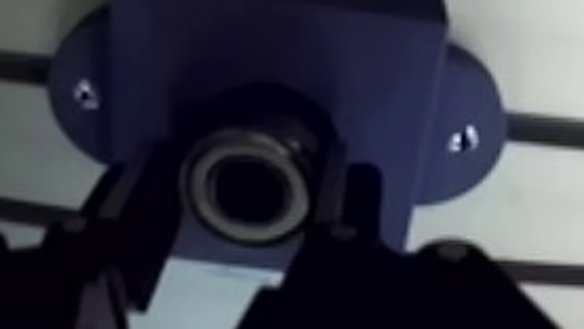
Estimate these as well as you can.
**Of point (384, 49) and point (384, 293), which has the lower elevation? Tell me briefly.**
Of point (384, 49) and point (384, 293), point (384, 49) is lower.

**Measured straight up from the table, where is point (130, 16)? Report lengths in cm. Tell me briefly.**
Relative to the table, the height of point (130, 16) is 2.4 centimetres.

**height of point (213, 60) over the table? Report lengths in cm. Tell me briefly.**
Measured up from the table, point (213, 60) is at 2.4 centimetres.

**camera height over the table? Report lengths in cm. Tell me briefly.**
The lens's height over the table is 18.5 centimetres.

